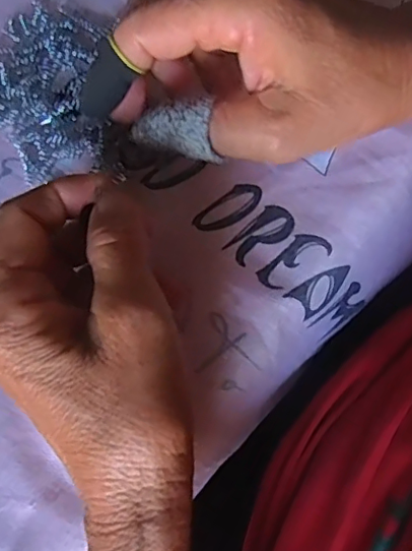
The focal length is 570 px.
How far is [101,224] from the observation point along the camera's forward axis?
21.4 centimetres

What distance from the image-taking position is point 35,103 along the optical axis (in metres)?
0.288

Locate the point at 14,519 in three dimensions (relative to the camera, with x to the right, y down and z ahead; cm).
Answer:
(-8.2, 10.5, 24.0)

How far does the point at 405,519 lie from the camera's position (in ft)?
0.688

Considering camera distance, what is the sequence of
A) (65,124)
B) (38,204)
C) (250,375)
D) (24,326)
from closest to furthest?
(24,326) < (38,204) < (250,375) < (65,124)

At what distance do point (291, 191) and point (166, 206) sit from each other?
0.201ft

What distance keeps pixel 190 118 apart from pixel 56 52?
107mm

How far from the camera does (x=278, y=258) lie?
269 mm

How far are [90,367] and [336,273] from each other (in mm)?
133

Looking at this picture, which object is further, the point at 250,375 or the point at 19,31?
the point at 19,31

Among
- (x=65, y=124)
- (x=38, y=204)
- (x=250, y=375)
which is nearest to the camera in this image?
(x=38, y=204)

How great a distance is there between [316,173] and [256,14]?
91 mm

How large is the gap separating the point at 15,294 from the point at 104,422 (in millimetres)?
54

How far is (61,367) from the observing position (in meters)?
0.188

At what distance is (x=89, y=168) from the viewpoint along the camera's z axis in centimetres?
28.4

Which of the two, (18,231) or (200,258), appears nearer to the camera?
(18,231)

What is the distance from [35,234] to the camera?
0.211 metres

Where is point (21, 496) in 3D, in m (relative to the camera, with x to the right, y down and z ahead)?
(-0.079, 0.095, 0.242)

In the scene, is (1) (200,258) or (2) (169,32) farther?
(1) (200,258)

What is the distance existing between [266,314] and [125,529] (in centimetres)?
11.5

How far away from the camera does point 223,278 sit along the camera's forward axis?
266mm

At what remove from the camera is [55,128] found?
0.285m

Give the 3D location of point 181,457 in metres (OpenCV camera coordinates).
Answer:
(-0.008, 0.062, 0.190)
